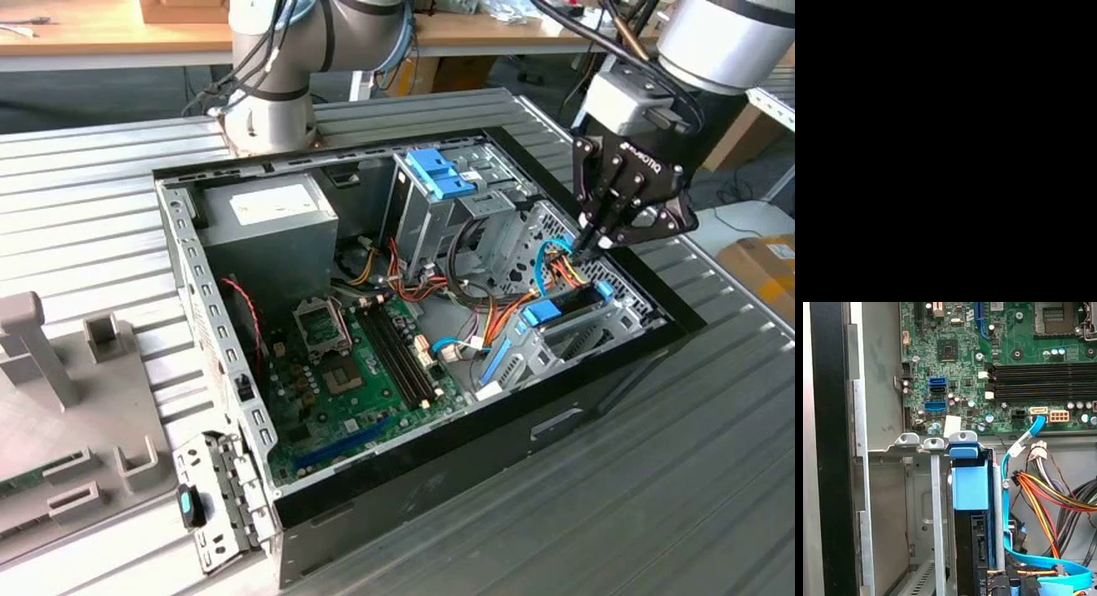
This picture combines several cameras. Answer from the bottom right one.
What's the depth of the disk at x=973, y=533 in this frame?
Roughly 19.8 centimeters
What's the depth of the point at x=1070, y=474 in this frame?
Roughly 33.2 centimeters
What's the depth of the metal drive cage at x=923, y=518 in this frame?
Roughly 35.6 centimeters
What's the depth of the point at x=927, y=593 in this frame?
Roughly 25.3 centimeters
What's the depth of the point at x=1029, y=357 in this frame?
Roughly 33.0 centimeters
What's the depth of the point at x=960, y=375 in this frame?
Roughly 34.0 centimeters
